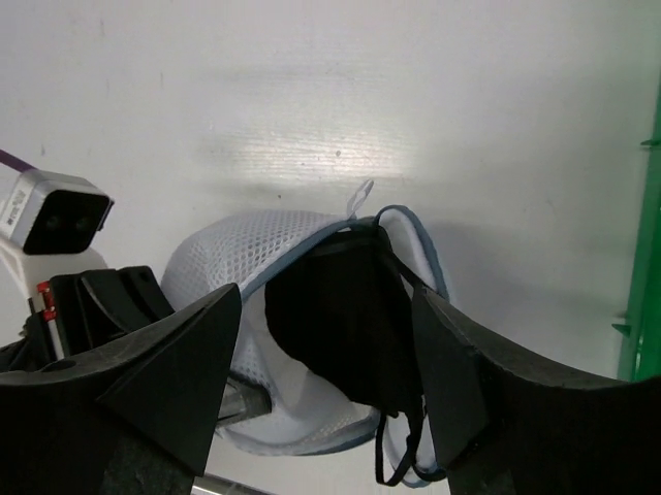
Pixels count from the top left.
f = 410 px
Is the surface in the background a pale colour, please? Yes, it is.
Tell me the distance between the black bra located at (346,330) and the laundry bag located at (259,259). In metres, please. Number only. 0.062
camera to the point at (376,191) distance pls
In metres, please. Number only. 0.331
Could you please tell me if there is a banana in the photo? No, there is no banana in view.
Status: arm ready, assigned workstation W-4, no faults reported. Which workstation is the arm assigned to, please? Workstation W-4
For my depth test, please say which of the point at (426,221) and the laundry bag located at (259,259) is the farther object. point at (426,221)
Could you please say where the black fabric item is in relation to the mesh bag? The black fabric item is in the opening of the white mesh bag.
